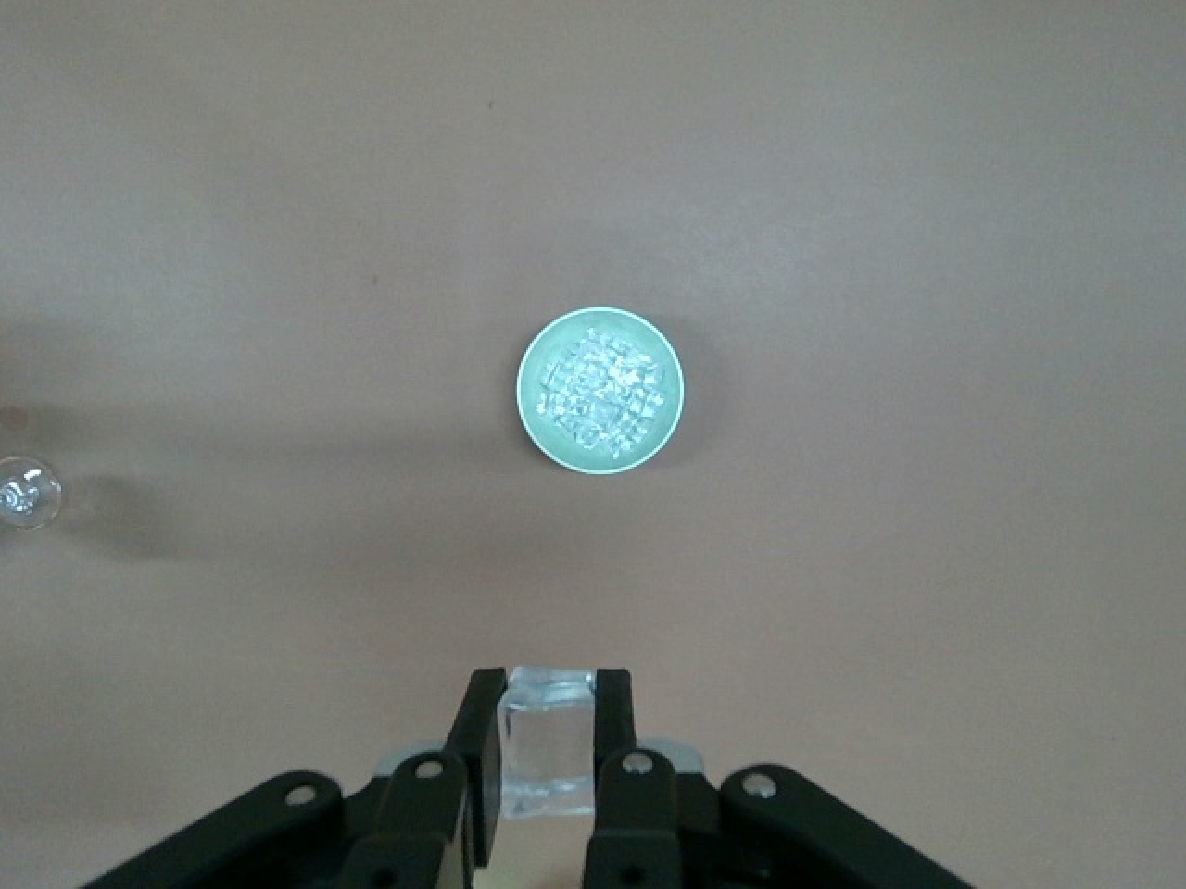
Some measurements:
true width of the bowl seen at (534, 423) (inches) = 5
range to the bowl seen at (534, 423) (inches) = 24
